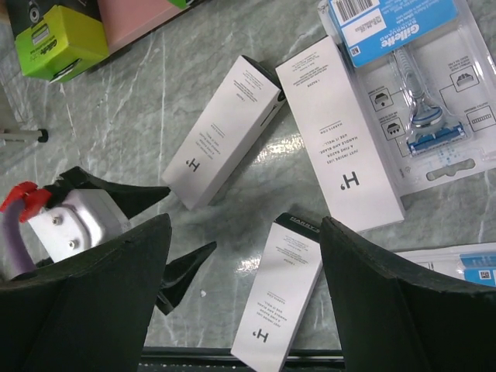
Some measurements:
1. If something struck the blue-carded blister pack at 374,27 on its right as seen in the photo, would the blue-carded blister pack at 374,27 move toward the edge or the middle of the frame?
the middle
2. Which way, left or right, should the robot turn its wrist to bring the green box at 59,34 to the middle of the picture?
left
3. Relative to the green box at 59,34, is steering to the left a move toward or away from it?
toward
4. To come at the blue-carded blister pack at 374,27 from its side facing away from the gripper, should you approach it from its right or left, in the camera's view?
right
